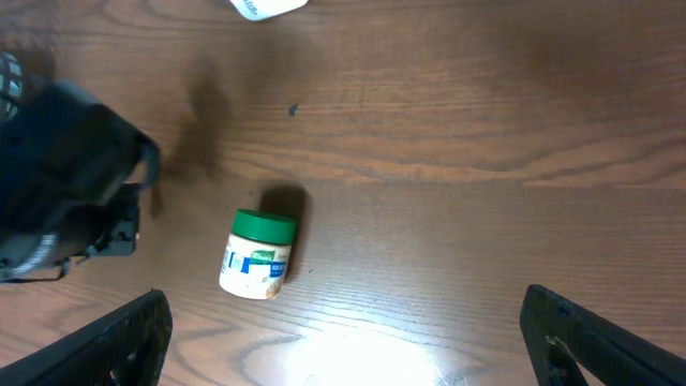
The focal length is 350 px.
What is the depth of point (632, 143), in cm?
31.9
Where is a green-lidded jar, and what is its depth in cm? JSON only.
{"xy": [263, 231], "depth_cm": 35.0}
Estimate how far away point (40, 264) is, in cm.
22.4
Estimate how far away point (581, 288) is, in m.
0.323
